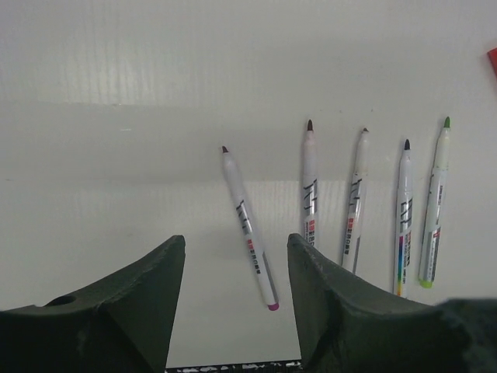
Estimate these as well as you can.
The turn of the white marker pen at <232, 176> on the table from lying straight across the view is 75°.
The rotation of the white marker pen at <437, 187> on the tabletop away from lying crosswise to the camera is 86°.
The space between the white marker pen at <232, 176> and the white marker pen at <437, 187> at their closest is 11.5 cm.
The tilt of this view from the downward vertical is 19°.
